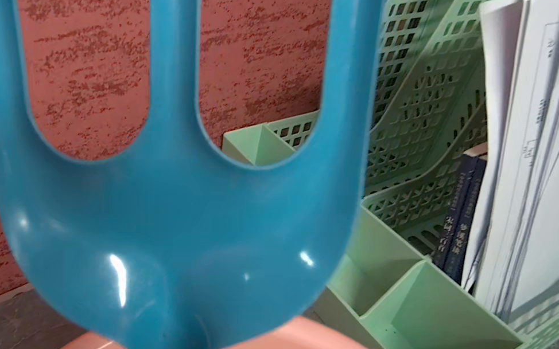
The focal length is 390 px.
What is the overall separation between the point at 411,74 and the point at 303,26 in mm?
138

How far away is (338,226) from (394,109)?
0.477 meters

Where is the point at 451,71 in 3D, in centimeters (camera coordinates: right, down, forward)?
(20.6, -12.3, 57.5)

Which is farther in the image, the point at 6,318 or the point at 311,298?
the point at 6,318

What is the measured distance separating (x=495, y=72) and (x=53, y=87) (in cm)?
33.9

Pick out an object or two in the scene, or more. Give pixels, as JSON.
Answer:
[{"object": "blue fork", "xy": [171, 215]}]

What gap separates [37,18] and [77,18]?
0.108 ft

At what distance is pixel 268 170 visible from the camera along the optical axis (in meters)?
0.100

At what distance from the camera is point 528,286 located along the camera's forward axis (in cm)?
40.5

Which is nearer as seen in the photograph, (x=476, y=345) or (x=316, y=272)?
(x=316, y=272)

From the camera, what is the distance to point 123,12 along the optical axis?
317 millimetres

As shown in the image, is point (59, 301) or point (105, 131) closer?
point (59, 301)

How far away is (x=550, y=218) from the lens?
0.382 m

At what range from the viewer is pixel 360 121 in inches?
3.96

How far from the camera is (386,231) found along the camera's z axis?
412mm

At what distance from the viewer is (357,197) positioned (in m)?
0.100

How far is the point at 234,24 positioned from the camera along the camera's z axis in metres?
0.421

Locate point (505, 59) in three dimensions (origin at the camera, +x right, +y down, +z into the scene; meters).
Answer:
(0.148, -0.075, 0.323)
